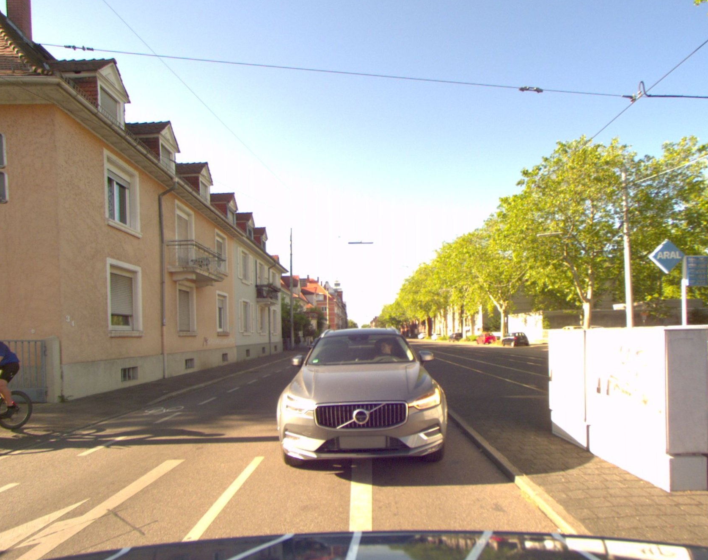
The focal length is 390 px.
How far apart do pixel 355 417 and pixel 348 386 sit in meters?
0.75

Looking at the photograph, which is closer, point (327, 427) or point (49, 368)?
point (327, 427)

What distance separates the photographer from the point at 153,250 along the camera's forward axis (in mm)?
13906

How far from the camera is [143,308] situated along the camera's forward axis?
1290cm

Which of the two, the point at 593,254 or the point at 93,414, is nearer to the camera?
the point at 93,414

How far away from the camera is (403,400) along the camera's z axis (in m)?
3.89

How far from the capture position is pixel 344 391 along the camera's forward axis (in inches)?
163

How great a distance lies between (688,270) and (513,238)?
10.4m

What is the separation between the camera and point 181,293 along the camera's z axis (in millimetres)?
16223

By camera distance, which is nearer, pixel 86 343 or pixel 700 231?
pixel 86 343

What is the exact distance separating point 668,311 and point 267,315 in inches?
1645

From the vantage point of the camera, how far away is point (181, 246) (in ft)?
54.1

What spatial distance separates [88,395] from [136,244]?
16.7ft

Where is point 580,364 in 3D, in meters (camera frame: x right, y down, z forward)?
(2.64, 0.99, 4.37)

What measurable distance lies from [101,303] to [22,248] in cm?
213

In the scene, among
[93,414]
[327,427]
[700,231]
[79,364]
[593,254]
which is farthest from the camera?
[593,254]

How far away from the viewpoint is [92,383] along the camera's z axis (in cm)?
1004

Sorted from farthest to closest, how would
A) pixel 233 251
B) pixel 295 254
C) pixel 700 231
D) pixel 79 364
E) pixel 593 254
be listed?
pixel 295 254, pixel 593 254, pixel 700 231, pixel 233 251, pixel 79 364

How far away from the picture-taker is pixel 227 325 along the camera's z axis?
20877 mm

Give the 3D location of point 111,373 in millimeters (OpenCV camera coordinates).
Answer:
(-6996, 2714, 10859)

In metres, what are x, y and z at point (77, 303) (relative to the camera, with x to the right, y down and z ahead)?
(-7.11, 0.63, 9.97)

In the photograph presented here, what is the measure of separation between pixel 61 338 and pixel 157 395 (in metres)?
2.85

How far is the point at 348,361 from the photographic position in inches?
282
